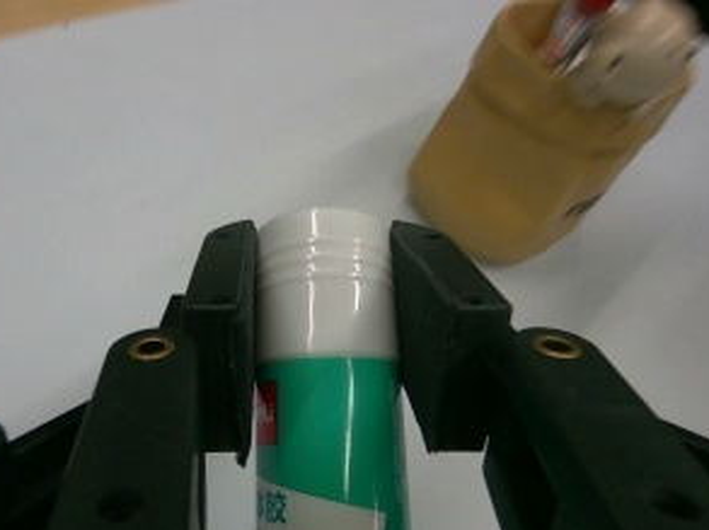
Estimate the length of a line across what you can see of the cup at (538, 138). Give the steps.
Actual span ~ 6.5 cm
Edges: (457, 92), (613, 181)
Span in pixels = sqrt((613 - 457)**2 + (181 - 92)**2) = 180 px
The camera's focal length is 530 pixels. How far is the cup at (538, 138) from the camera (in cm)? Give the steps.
Depth = focal length * actual span / span in pixels = 530 * 6.5 / 180 = 19.1 cm
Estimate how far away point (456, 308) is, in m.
0.08
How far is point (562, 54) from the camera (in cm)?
15.9
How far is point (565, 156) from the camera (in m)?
0.18
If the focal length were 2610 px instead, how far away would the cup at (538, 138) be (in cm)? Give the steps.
Depth = focal length * actual span / span in pixels = 2610 * 6.5 / 180 = 94.2 cm
